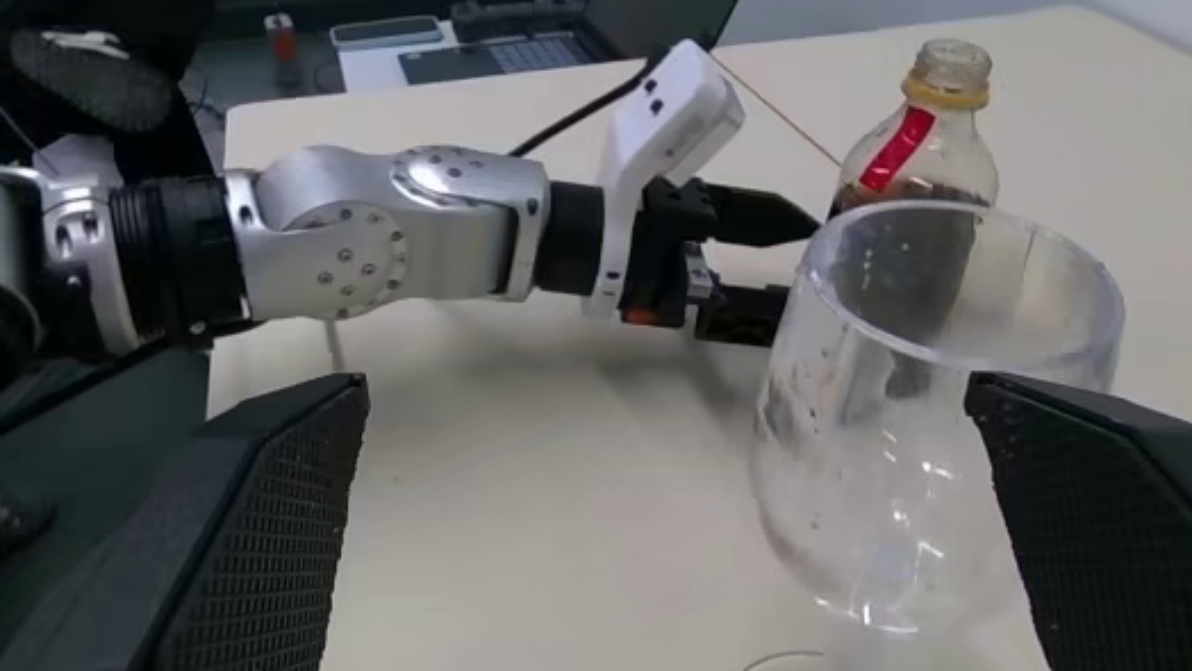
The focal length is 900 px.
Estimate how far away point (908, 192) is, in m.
0.366
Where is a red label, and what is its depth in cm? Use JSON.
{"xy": [917, 123], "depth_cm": 36.0}
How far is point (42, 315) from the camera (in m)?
0.299
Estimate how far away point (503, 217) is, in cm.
34.4
